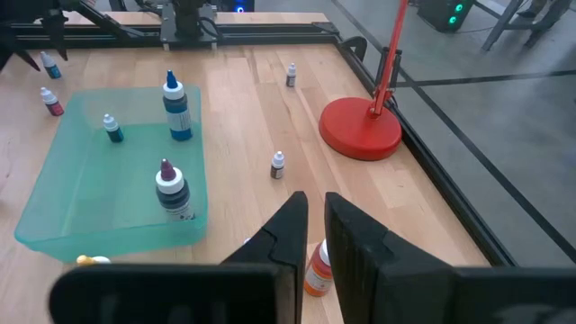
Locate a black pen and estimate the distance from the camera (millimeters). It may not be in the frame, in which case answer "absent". absent
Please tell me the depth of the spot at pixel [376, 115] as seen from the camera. About 517 mm from the camera.
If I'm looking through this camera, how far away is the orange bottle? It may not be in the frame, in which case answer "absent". Close to 305 mm.
